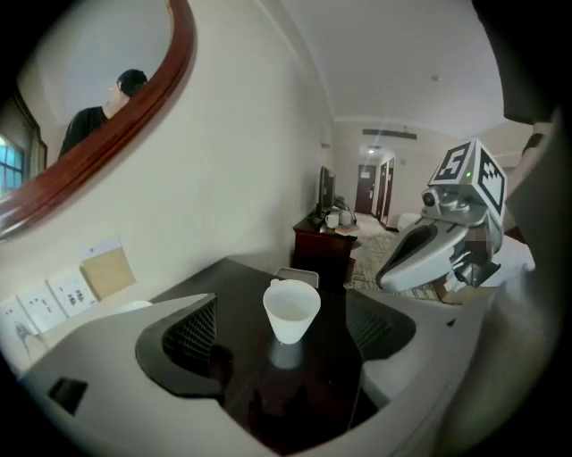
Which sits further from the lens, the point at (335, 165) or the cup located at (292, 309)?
That's the point at (335, 165).
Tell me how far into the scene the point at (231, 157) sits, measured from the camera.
0.45 meters, roughly.
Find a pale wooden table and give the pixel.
I'd need a view that shows the pale wooden table, and this one doesn't.
